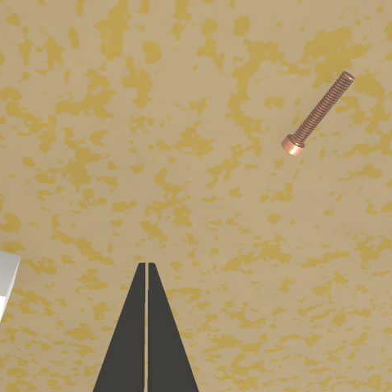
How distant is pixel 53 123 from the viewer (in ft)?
0.675

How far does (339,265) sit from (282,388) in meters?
0.140

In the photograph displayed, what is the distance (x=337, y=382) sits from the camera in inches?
13.90

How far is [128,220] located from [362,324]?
172 millimetres

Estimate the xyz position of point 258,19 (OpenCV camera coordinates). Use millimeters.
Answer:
(24, -68, 180)

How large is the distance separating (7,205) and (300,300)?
18.2 centimetres

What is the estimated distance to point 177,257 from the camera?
0.264m

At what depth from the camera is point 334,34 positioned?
185 millimetres

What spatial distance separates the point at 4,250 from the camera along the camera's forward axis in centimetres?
25.7

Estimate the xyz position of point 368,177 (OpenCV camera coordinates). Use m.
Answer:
(0.084, -0.009, 0.231)

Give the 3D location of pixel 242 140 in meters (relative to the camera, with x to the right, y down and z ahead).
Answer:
(0.021, -0.026, 0.215)

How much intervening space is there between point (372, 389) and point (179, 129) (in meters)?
0.272

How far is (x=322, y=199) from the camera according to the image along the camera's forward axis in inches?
9.40

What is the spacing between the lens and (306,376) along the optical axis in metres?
0.347

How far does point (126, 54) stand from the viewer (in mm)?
187

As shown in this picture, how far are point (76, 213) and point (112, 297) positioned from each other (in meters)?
0.072

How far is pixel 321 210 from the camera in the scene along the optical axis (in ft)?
0.799
